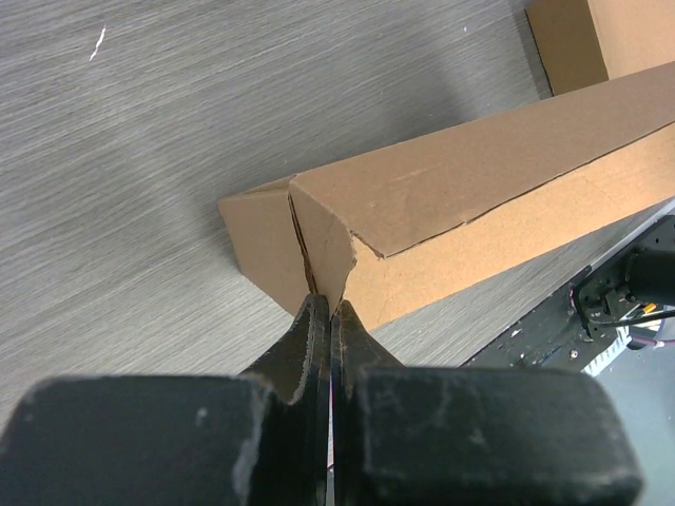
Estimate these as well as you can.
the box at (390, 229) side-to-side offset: 2.1 centimeters right
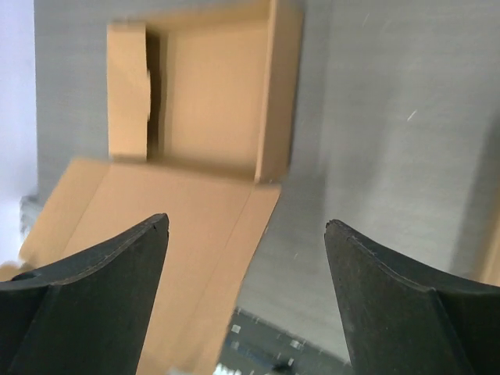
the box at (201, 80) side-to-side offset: 6.7 centimeters left
